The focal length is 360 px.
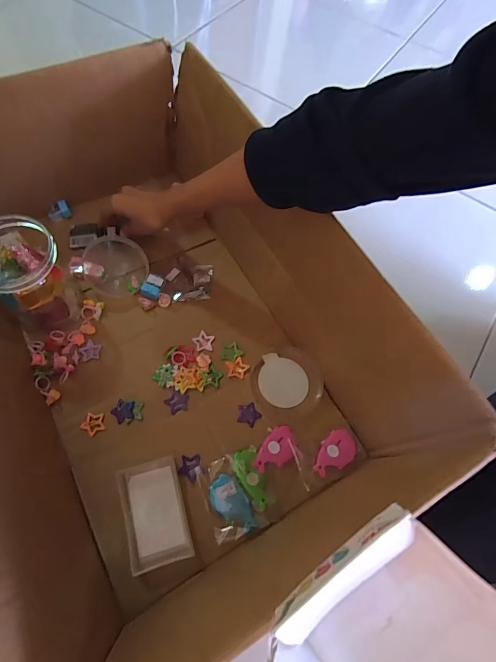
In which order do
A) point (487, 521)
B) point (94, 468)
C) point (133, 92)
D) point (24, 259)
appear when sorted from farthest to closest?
1. point (133, 92)
2. point (94, 468)
3. point (24, 259)
4. point (487, 521)

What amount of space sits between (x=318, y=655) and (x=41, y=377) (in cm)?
38.2

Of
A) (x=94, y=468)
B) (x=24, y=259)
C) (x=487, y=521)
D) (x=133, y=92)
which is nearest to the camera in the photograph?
(x=487, y=521)

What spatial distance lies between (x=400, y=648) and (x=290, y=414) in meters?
0.251

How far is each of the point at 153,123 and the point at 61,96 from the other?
0.429ft

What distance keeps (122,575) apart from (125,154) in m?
0.552

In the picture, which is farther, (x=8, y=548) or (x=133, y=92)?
(x=133, y=92)

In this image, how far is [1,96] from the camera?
1.199ft

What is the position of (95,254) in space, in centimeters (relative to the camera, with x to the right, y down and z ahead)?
(-22.6, -11.2, 48.8)

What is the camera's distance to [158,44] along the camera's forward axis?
0.406m

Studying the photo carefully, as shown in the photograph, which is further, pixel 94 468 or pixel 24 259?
pixel 94 468

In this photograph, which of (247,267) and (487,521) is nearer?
(487,521)

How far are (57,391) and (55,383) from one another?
0.011 m

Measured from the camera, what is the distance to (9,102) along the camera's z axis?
1.236ft

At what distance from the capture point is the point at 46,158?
46.3cm

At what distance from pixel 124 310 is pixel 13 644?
352 mm

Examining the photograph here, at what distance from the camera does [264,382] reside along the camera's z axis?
0.464 m

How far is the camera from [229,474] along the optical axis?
0.411 meters

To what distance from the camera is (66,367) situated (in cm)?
42.7

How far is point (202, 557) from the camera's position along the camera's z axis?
378mm

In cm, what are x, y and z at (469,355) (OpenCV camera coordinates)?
(27.6, 2.9, 48.9)

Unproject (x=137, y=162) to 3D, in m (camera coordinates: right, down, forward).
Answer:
(-0.183, -0.273, 0.542)

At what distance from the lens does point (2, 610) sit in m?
0.205
